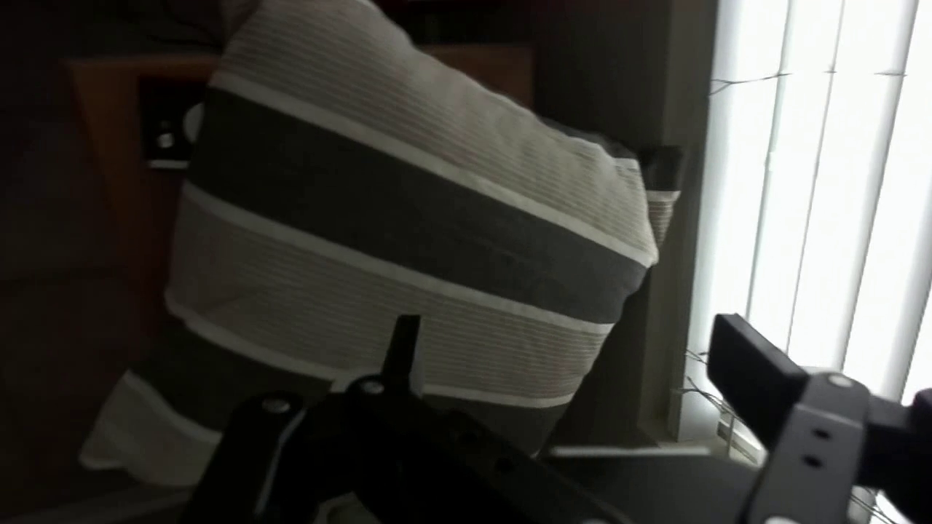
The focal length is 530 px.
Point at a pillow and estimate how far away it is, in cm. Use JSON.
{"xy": [408, 219], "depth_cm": 36.0}
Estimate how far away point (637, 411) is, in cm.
64.9
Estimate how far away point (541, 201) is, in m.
0.39
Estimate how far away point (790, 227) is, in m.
0.49
